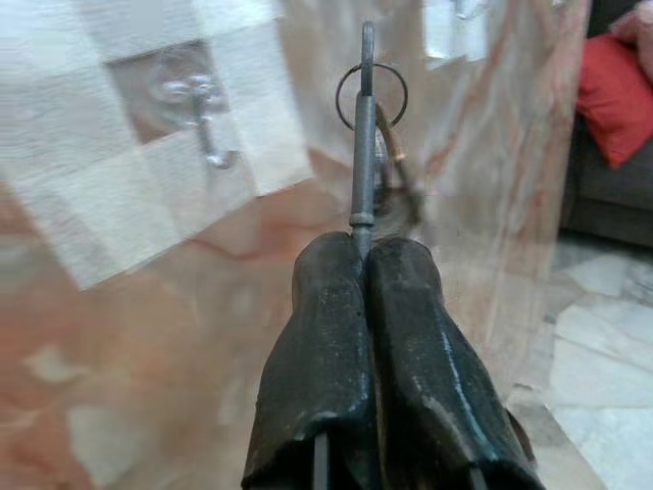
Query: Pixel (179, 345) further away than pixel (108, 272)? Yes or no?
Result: Yes.
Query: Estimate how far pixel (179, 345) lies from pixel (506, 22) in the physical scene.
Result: Looks like 13.6 inches.
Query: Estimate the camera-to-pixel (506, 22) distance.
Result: Estimated at 13.0 inches.
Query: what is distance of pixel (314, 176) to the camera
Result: It's about 7.4 inches away.
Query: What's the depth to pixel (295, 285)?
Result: It's roughly 3.3 inches from the lens.
